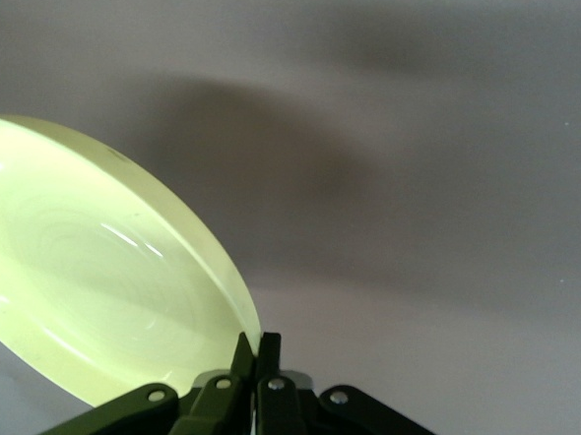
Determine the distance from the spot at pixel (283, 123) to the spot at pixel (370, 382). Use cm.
29.5 centimeters

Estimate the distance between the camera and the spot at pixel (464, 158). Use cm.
27.2 centimeters

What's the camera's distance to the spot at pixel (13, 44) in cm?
29.1 centimeters

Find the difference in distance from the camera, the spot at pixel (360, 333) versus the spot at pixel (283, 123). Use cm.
9.3 centimeters

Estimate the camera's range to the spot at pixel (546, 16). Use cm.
22.1 centimeters

